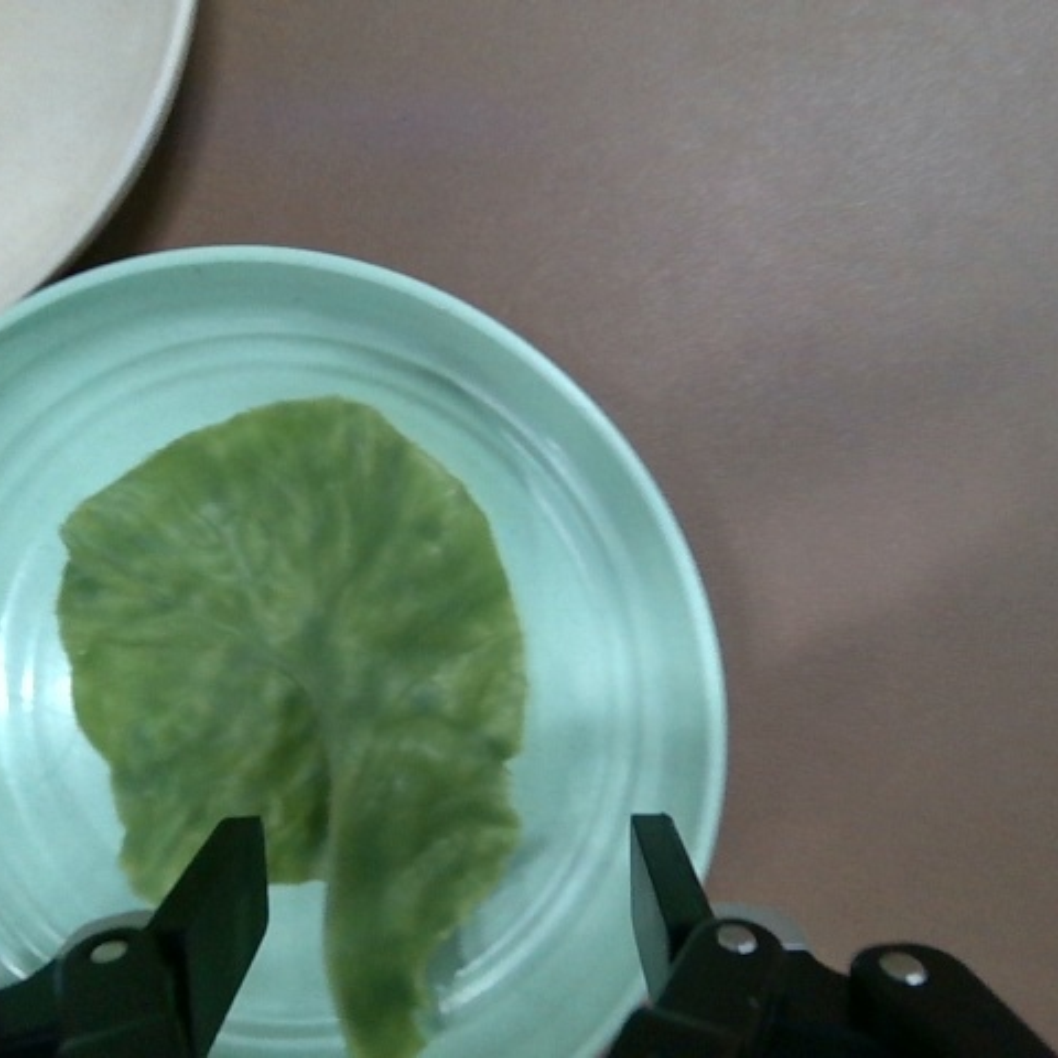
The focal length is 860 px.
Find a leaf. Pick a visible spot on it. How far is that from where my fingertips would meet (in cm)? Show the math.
Where the fingertips would meet: at (447, 843), depth ≈ 16.4 cm
Leaf: at (289, 618), depth ≈ 17.4 cm
Ahead = object depth − fingertip depth = 17.4 − 16.4 = 1.0 cm
Right of the fingertips ≈ -3.3 cm
Down from the fingertips ≈ -4.2 cm
Distance = √(ahead² + right² + down²) = √(1.0² + (-3.3)² + (-4.2)²) = 5.4 cm
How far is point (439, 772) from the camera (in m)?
0.17
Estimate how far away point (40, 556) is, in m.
0.19
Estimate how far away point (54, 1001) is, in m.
0.10
